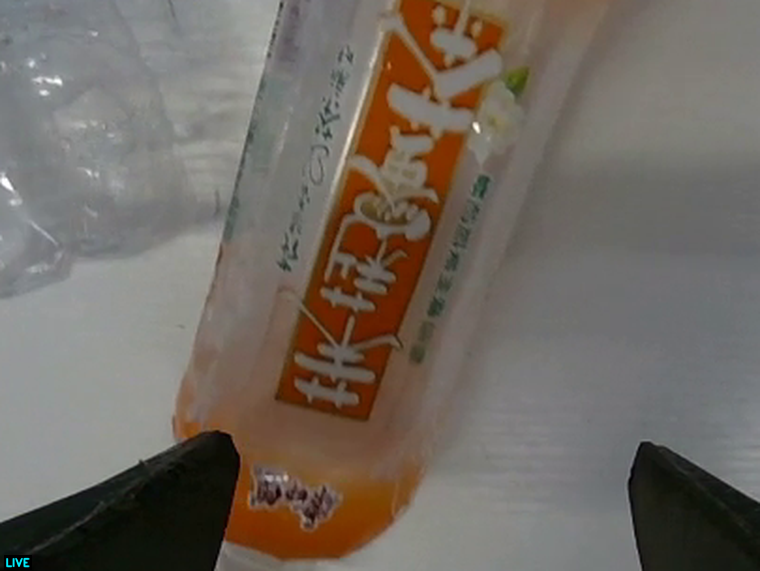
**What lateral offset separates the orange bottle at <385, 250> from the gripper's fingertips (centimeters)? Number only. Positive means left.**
+0.8

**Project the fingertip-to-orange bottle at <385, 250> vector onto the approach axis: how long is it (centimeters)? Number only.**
2.5

